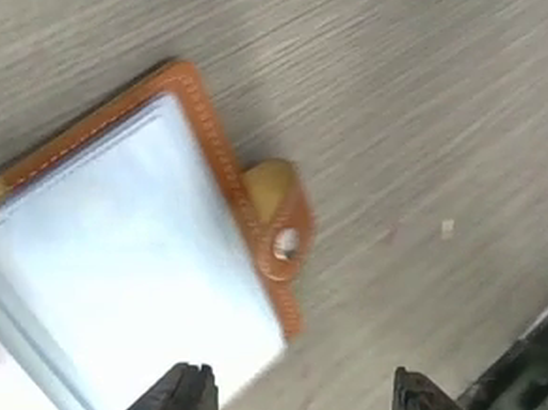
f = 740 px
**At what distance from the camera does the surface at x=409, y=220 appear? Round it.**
I'd say 29 centimeters.

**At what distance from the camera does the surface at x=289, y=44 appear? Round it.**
I'd say 23 centimeters.

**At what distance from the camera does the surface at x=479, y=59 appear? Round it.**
I'd say 29 centimeters.

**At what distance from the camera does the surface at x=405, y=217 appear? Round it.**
I'd say 28 centimeters.

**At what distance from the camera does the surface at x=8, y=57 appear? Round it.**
I'd say 17 centimeters.

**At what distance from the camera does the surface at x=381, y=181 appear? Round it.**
I'd say 27 centimeters.

